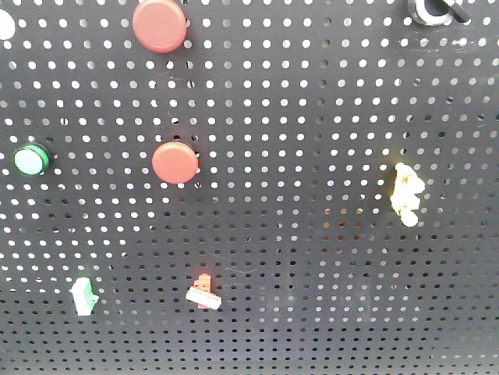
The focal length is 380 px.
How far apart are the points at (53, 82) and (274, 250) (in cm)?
25.6
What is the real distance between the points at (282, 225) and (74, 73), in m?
0.232
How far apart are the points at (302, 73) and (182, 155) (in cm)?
12.1
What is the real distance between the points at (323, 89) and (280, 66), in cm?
4.2
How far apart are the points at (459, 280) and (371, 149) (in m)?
0.193
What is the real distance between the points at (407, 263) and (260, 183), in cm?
18.4
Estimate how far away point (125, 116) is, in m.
0.331
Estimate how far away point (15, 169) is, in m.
0.352
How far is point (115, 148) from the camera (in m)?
0.344
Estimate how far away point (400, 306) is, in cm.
43.3
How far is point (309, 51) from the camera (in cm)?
31.3
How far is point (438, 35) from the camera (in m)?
0.308
